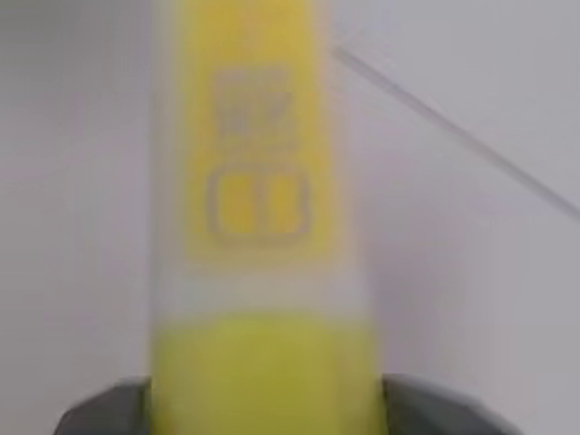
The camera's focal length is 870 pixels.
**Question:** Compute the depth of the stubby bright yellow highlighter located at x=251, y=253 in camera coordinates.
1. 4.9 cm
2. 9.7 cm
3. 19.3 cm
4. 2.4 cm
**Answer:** 2. 9.7 cm

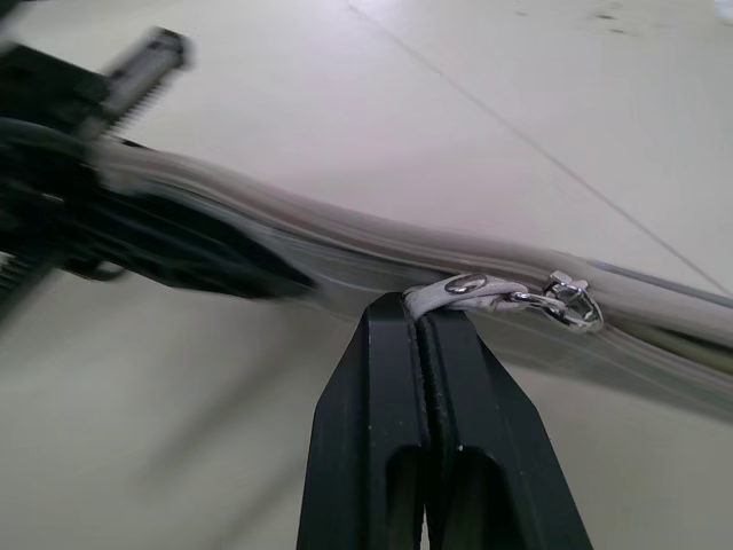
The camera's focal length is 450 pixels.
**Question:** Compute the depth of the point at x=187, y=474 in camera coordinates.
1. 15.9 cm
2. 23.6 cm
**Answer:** 1. 15.9 cm

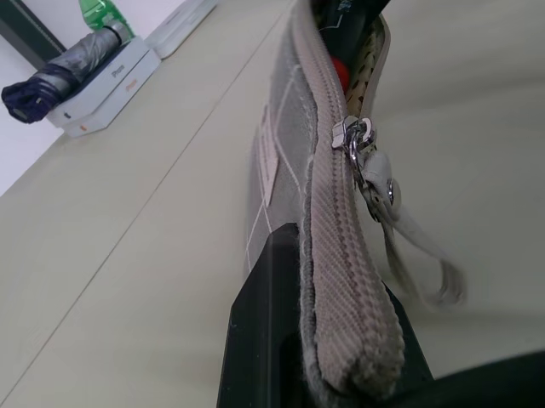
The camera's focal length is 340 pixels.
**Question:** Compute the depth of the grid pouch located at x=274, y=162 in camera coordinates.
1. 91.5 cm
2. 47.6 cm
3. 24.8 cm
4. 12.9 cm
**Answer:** 4. 12.9 cm

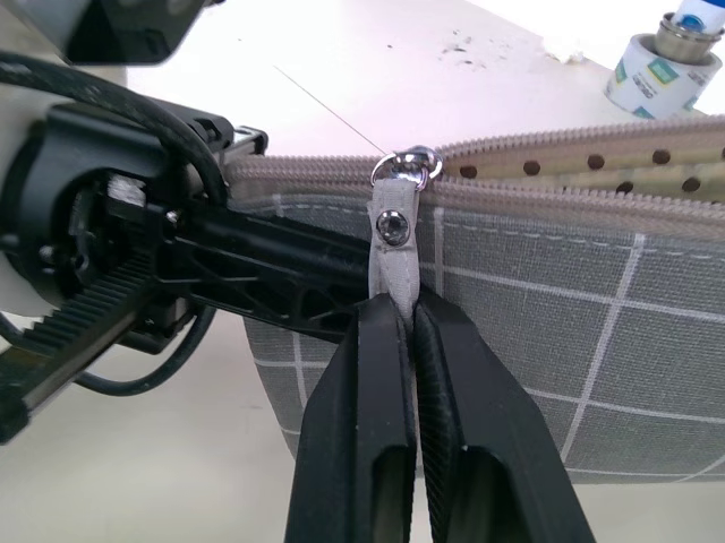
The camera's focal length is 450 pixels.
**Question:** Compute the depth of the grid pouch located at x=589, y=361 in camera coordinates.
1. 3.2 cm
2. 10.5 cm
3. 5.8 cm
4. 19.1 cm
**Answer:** 2. 10.5 cm

